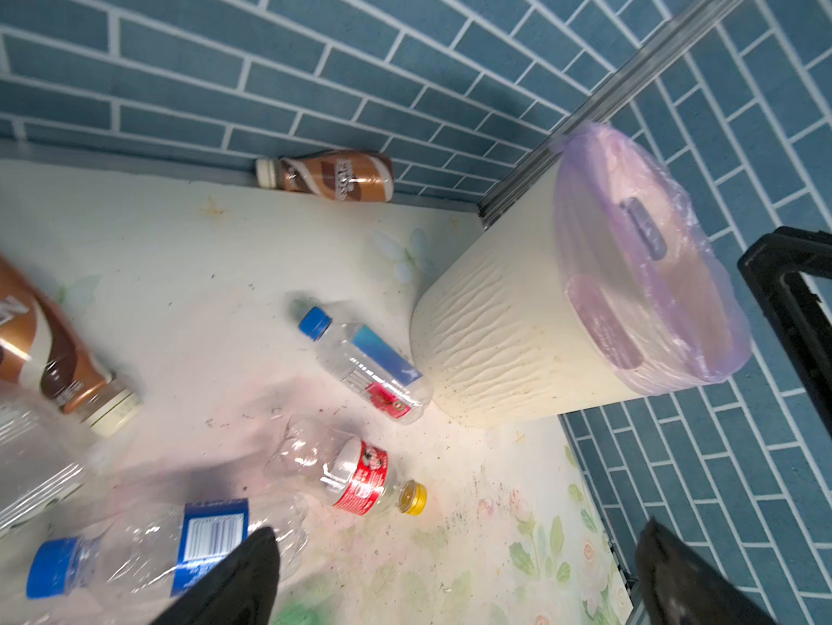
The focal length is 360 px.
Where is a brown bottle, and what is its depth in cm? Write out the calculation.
Pixel: (337, 174)
Edge pixels: (256, 171), (393, 177)
Span in the image = √((393 - 256)² + (177 - 171)²) = 137 px
Actual span ≈ 16.5 cm
Distance = focal length × actual span / span in the image = 360 × 16.5 / 137 = 43.4 cm
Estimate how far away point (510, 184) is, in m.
0.709
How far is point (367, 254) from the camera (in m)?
0.512
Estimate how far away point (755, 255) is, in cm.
12.3
